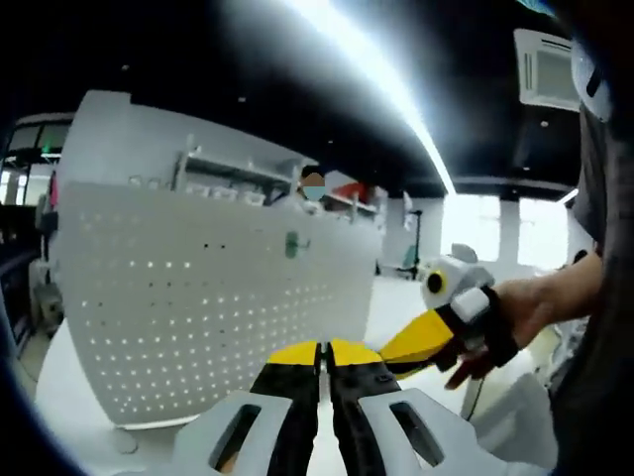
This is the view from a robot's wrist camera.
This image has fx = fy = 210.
distance camera to the perforated mounting plate at (x=208, y=297) (meters): 0.26
distance camera to the surface at (x=174, y=139) (meters): 2.00
distance camera to the surface at (x=497, y=220) (meters): 3.65
distance camera to the surface at (x=291, y=235) (meters): 0.37
distance camera to the surface at (x=438, y=178) (meters): 4.30
distance camera to the surface at (x=142, y=282) (meters): 0.18
real distance the surface at (x=497, y=220) to the perforated mounting plate at (x=208, y=297) (meters): 5.57
the surface at (x=174, y=139) to the surface at (x=438, y=178) straight line (meters): 5.24
